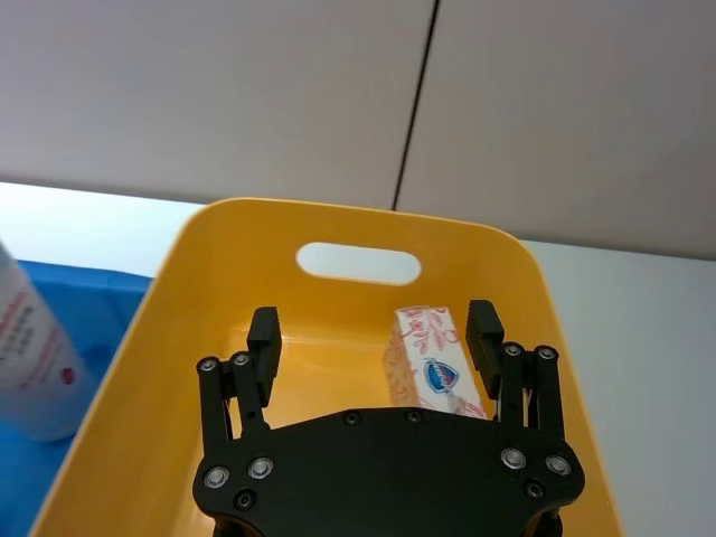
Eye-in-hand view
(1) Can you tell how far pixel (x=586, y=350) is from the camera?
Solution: 0.343 metres from the camera.
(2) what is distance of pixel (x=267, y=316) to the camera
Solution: Looks like 0.171 metres.
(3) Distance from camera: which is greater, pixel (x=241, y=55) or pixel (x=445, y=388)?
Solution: Pixel (x=241, y=55) is the farther one.
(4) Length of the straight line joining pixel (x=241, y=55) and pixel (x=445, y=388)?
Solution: I get 0.283 metres.
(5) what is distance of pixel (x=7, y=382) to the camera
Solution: Close to 0.203 metres.
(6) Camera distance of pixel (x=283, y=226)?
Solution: Approximately 0.252 metres.
